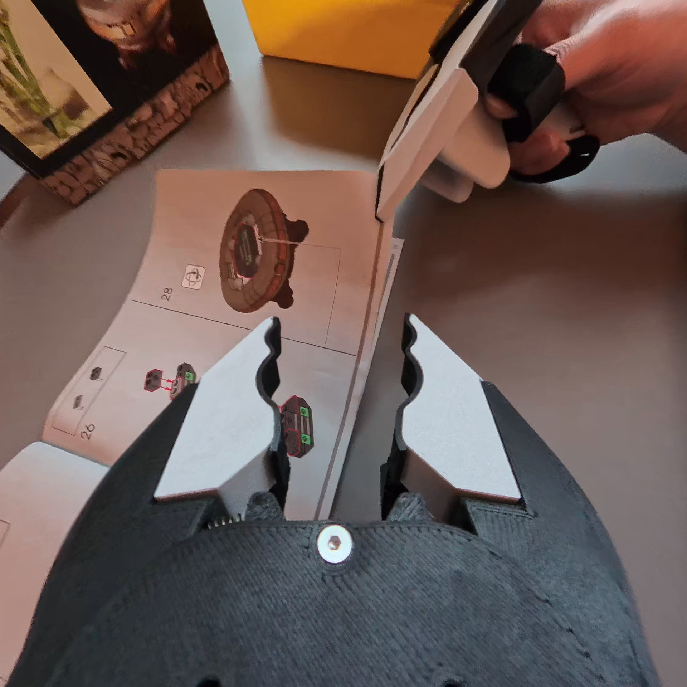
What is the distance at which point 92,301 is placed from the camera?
203 mm

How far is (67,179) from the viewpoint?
0.221 m

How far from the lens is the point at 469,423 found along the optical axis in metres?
0.077

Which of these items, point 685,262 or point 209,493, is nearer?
point 209,493

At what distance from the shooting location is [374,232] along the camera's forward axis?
168 millimetres

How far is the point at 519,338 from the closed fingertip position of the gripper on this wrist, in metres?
0.111

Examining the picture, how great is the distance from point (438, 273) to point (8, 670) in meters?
0.305

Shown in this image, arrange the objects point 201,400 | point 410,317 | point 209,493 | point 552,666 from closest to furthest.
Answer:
point 552,666 → point 209,493 → point 201,400 → point 410,317

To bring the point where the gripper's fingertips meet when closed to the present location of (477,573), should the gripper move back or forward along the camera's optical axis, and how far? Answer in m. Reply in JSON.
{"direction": "back", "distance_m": 0.106}

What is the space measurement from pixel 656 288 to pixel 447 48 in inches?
7.48

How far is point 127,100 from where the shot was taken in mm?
223

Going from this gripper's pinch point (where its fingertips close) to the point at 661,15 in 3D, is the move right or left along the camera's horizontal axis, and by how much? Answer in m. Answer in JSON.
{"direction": "right", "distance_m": 0.141}

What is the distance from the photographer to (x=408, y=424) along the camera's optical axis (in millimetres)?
77

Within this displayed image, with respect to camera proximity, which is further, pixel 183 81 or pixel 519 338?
pixel 183 81

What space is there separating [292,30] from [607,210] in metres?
0.301

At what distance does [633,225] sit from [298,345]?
242 millimetres

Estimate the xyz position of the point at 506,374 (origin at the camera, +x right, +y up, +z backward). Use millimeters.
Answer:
(96, -18, -169)

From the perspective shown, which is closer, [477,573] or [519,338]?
[477,573]

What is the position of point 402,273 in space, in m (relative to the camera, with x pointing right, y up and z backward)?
(0.040, 0.048, -0.197)

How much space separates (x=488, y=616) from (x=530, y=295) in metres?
0.188

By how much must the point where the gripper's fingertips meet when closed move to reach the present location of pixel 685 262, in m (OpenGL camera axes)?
(0.221, 0.038, -0.033)

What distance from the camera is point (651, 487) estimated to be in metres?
0.146

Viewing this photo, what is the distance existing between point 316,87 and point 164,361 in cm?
27.9

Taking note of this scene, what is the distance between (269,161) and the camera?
239mm

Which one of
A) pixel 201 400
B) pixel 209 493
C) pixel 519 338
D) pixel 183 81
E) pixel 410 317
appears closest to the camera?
pixel 209 493

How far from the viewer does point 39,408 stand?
0.588 ft

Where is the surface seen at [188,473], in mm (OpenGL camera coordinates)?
(-35, -30, -65)
